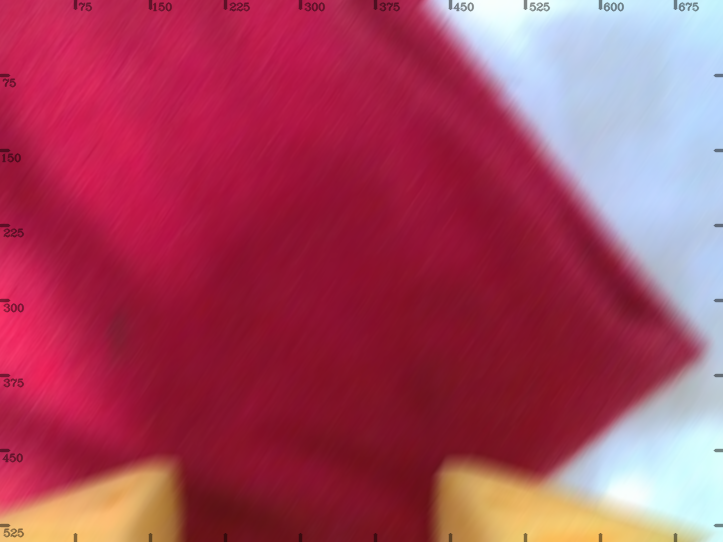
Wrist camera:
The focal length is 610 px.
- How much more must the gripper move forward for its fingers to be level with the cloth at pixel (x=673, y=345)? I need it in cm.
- 1.1 cm more.
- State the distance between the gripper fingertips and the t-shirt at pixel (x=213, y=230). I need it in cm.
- Around 4.6 cm, I'd say.
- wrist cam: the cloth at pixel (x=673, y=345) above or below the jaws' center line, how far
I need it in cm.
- That's 2.0 cm up, gripper frame.
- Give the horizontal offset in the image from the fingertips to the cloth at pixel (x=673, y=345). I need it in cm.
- About 5.8 cm to the right, I think.
